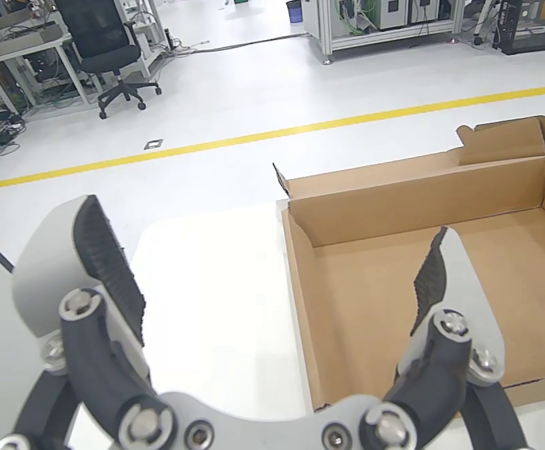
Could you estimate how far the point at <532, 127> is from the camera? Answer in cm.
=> Approximately 38.6 cm.
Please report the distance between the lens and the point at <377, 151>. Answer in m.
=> Depth: 1.759 m.
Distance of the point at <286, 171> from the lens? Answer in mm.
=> Close to 1751 mm.
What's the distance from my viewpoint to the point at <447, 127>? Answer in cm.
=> Close to 182.9 cm.
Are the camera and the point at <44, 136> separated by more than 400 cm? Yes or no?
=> No
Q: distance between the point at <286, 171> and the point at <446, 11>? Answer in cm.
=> Best guess: 238.1 cm.
